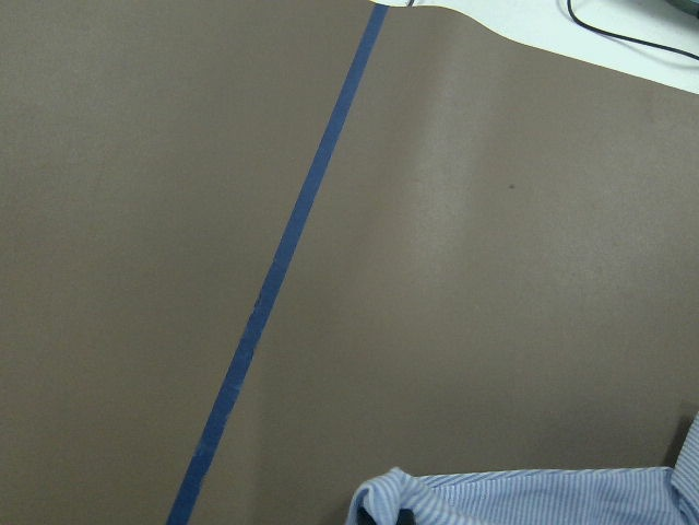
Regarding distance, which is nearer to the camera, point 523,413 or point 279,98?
point 523,413

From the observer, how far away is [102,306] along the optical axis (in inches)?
11.15

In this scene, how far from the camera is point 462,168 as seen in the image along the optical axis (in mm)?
324

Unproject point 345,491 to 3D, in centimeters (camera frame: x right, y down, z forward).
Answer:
(-0.2, 11.4, 25.7)

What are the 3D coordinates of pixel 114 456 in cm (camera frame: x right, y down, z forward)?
(-12.0, 9.7, 25.7)

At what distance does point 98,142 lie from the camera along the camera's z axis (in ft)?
1.048

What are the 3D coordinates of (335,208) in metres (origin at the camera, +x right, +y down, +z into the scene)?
(-0.009, -0.035, 0.311)

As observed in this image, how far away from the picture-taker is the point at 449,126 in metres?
0.335

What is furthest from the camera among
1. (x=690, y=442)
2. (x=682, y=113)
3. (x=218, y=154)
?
(x=682, y=113)

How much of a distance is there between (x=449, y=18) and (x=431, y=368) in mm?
248

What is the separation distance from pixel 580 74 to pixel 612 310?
170 millimetres

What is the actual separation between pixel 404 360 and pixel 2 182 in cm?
26.3

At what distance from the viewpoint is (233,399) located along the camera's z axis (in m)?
0.269

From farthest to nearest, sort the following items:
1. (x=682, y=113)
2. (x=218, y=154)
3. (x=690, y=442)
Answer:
(x=682, y=113)
(x=218, y=154)
(x=690, y=442)

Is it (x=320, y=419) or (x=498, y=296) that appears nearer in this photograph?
(x=320, y=419)

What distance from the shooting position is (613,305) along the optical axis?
296mm

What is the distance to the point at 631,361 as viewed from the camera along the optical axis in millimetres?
286

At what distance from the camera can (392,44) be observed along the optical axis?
1.165 feet

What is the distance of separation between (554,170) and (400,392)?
0.175 meters

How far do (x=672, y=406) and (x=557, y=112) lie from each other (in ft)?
0.643

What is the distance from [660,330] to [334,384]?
0.190m

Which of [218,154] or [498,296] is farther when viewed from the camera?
[218,154]

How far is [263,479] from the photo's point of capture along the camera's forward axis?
257mm
